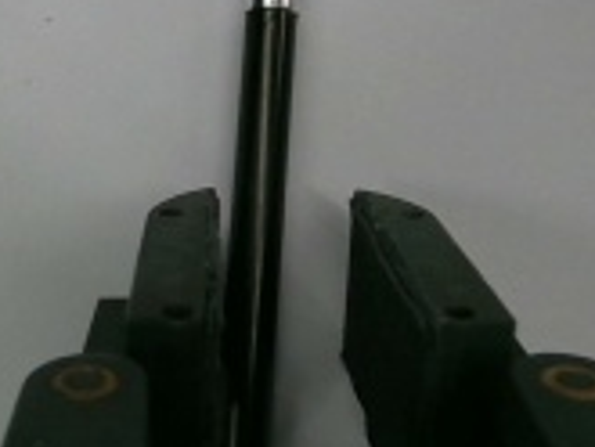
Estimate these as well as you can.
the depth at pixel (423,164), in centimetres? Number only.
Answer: 11.8
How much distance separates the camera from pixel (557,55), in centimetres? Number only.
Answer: 12.2
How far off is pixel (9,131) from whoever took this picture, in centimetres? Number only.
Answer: 11.1
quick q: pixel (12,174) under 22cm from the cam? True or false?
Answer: true
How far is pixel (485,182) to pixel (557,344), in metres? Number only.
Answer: 0.025
